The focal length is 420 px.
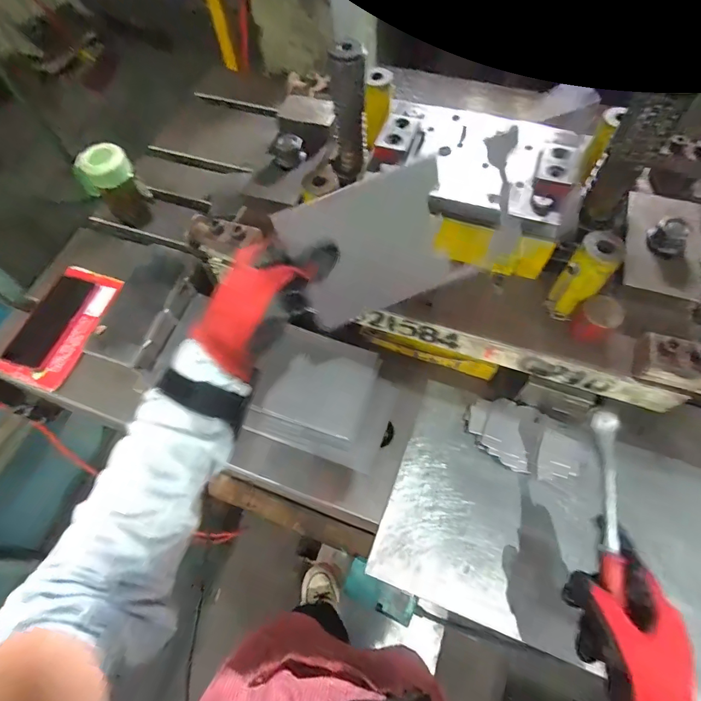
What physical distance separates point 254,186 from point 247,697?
0.590 m

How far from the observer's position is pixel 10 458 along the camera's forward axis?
1059 mm

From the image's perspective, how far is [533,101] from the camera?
4.399 feet

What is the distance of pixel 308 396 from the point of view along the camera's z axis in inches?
21.17

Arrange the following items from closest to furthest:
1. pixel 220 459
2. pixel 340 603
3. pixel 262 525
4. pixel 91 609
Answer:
pixel 91 609, pixel 220 459, pixel 340 603, pixel 262 525

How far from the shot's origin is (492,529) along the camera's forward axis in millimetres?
506

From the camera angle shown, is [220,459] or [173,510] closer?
[173,510]

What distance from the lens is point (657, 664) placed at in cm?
31.2

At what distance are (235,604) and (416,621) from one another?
0.506m

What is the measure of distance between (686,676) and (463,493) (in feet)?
0.810

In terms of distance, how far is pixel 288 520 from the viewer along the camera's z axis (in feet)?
4.095

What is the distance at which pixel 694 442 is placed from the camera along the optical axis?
0.558 meters

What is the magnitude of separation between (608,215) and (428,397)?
0.306 m

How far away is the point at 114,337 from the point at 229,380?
26.4 centimetres

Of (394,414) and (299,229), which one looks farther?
(394,414)

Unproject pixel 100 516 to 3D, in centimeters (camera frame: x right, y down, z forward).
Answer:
(-17.7, 11.7, 29.7)

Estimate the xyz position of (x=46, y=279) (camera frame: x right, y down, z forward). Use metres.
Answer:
(-0.523, -0.123, 0.721)

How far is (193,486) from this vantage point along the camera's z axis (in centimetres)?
31.7

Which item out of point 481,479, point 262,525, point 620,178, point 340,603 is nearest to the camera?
point 620,178

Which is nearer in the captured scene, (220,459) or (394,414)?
(220,459)

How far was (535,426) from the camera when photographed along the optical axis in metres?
0.538

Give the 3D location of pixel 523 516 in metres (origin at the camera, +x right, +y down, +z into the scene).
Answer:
(0.209, 0.201, 0.508)

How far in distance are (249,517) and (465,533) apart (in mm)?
892
